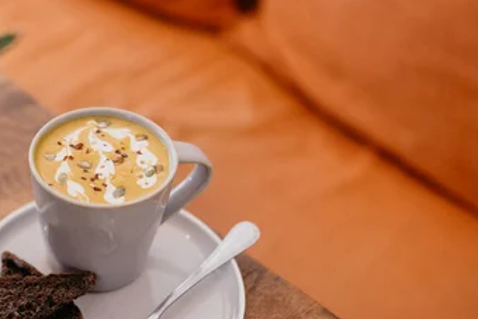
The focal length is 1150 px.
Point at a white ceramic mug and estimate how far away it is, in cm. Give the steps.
Pixel: (114, 224)
Edge pixels: (54, 257), (196, 146)
Apparent size = √((196 − 54)² + (257 − 146)²) = 180 px
True size ≈ 11.6 cm
Depth = focal length × true size / apparent size = 1150 × 11.6 / 180 = 74.1 cm
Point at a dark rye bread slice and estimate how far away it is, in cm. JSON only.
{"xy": [13, 308], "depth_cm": 72.3}
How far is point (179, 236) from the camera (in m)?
0.823
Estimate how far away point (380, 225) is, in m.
1.003
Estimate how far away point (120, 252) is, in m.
0.745
